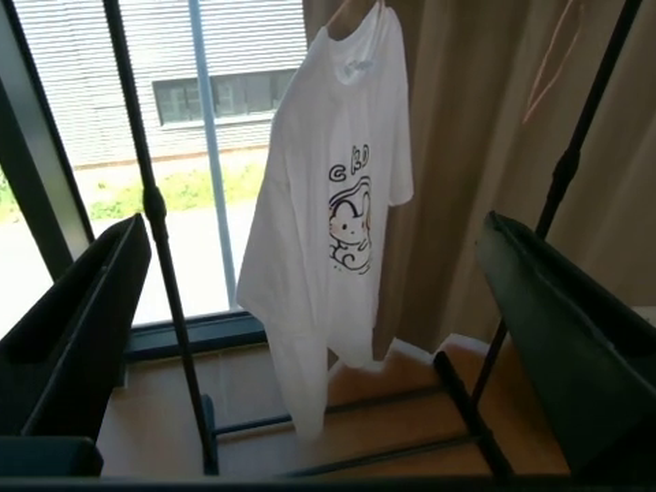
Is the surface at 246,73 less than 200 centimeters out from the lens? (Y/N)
Y

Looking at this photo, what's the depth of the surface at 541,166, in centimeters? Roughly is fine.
around 112 centimeters

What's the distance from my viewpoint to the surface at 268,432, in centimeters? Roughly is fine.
around 126 centimeters

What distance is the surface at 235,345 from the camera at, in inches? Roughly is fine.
around 59 inches

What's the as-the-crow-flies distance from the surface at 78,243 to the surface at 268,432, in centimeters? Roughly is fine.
around 73 centimeters

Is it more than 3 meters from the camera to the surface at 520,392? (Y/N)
N

